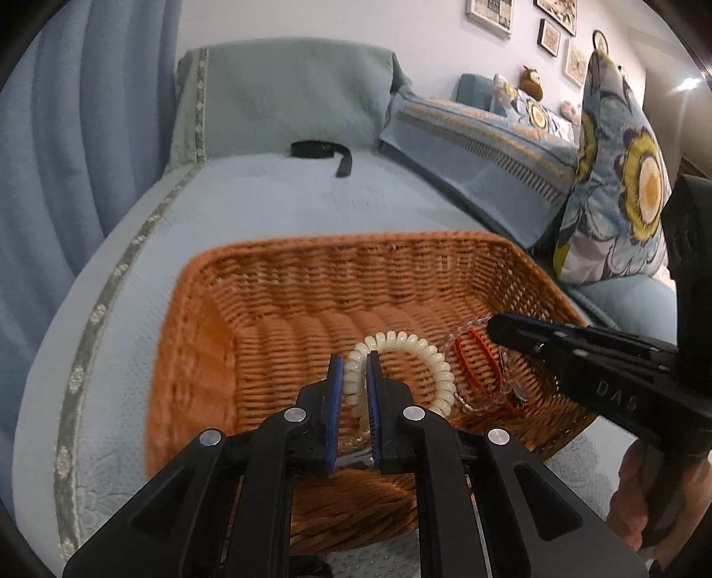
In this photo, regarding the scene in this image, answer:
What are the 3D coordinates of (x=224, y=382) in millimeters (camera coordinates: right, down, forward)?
(-82, 56, 152)

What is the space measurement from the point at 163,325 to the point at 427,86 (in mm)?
1341

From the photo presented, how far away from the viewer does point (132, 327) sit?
0.642 feet

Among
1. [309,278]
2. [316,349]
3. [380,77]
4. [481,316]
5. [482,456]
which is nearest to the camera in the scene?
[482,456]

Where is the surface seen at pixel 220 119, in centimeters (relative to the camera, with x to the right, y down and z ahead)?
(-44.2, -57.2, 68.0)

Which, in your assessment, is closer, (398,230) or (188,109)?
(398,230)

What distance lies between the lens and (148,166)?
59.8 centimetres

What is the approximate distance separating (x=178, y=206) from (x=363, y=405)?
0.501 metres

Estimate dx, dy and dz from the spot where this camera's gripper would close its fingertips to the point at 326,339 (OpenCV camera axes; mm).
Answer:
(-21, -2, 67)

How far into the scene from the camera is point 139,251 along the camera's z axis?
295 mm

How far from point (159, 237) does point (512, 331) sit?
0.438m

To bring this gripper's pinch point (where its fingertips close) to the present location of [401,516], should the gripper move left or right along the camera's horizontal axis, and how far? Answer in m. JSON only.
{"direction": "right", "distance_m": 0.018}

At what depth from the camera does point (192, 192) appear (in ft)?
1.559

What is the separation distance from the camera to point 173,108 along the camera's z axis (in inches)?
24.76

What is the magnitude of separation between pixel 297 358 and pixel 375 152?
87.4cm

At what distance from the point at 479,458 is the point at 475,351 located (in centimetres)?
14.7

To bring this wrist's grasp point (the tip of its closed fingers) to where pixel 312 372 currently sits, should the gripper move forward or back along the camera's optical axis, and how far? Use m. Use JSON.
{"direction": "forward", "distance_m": 0.044}

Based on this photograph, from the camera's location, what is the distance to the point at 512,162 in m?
0.418

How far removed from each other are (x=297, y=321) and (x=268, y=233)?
0.179 meters

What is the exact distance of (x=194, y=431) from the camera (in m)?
0.104

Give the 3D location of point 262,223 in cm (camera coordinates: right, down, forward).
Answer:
(-13.1, -9.9, 36.1)

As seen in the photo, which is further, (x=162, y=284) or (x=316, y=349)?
(x=162, y=284)

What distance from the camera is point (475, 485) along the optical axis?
0.061m

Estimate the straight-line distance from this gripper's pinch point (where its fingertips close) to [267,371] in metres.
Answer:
0.075

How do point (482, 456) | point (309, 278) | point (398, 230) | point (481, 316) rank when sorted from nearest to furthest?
1. point (482, 456)
2. point (309, 278)
3. point (481, 316)
4. point (398, 230)

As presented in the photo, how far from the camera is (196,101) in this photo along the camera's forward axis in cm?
61.8

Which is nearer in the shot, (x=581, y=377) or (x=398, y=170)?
(x=581, y=377)
